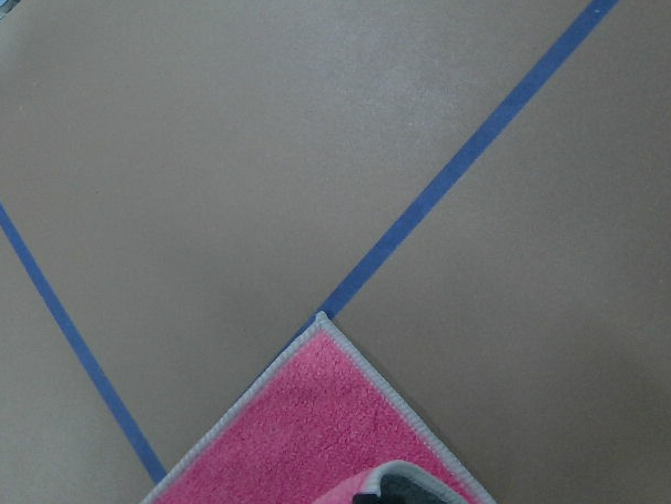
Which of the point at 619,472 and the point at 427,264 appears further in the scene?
the point at 427,264

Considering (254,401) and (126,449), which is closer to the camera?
(254,401)

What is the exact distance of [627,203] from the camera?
0.23m

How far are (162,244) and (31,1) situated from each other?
0.29 meters

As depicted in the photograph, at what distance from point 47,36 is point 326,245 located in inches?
12.79

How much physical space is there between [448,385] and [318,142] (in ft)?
0.50

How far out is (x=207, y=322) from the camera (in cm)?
30.3

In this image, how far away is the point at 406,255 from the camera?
0.27 m

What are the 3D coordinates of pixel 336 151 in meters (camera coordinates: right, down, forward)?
(0.001, -0.058, 0.293)

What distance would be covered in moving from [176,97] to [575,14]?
24.8 centimetres

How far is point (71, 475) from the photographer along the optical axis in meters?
0.32

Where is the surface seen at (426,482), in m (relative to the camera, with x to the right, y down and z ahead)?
(0.038, 0.096, 0.214)

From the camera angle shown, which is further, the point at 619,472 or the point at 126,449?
the point at 126,449

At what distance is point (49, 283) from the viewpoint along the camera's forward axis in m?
0.36

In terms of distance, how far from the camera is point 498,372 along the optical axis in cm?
23.6

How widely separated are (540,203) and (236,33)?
22.6 centimetres

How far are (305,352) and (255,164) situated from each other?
119 millimetres

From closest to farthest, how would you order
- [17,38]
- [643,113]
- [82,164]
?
[643,113]
[82,164]
[17,38]

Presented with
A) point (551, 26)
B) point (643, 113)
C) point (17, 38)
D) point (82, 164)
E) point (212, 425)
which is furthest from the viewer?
point (17, 38)

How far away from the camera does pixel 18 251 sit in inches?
15.02

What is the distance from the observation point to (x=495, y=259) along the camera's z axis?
248 millimetres

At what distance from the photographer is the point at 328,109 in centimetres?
30.1

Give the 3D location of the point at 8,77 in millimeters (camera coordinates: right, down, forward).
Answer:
(-279, -149, 432)
